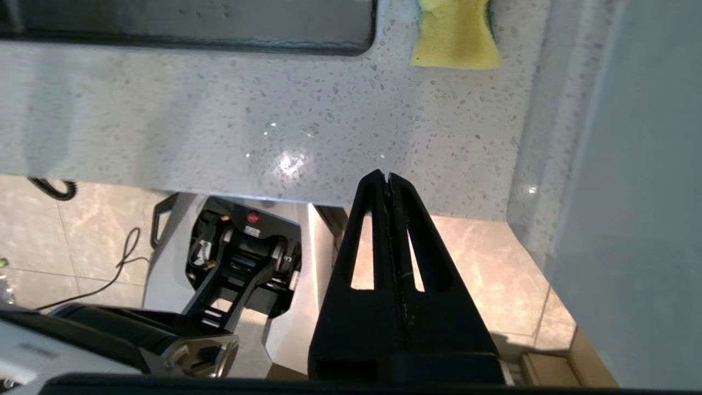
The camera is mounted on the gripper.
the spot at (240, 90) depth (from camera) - 25 cm
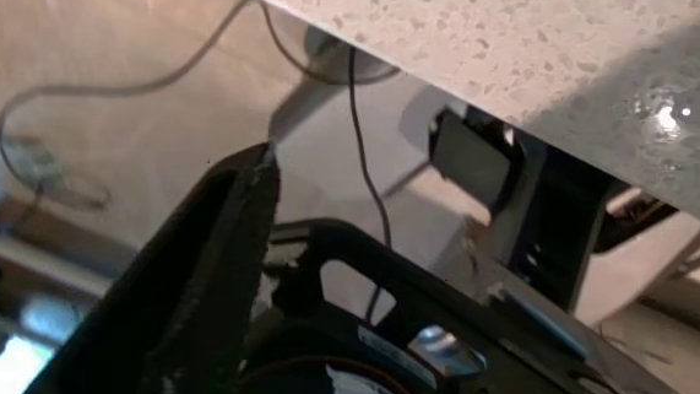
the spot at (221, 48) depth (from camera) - 126 cm
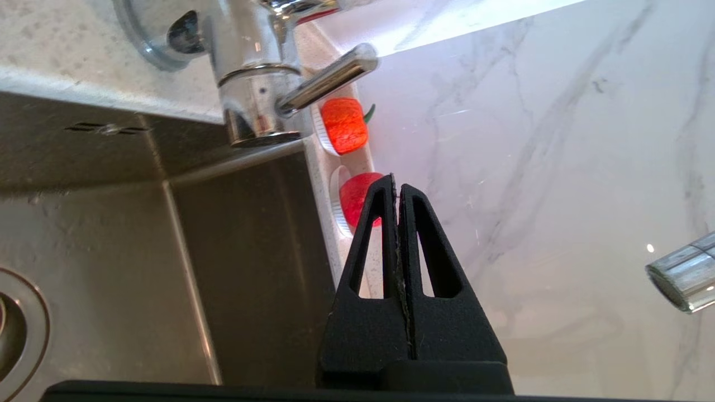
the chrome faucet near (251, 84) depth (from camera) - 18 cm
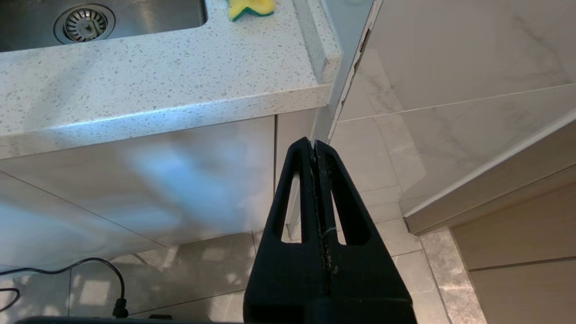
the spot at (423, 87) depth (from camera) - 30 cm
